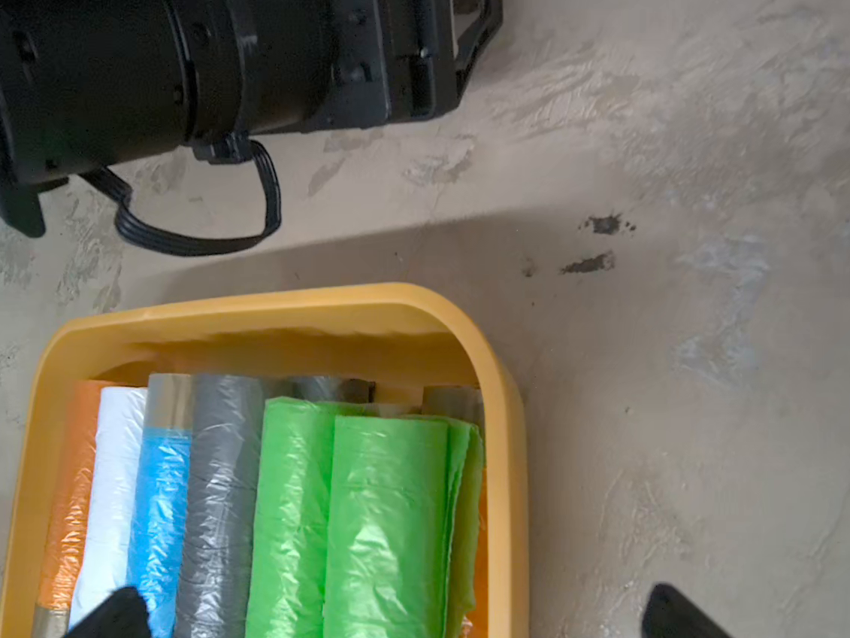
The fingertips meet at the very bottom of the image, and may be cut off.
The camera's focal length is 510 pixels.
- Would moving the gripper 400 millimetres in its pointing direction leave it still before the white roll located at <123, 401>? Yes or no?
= no
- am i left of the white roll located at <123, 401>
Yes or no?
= no
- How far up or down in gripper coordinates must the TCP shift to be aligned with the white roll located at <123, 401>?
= down by 69 millimetres
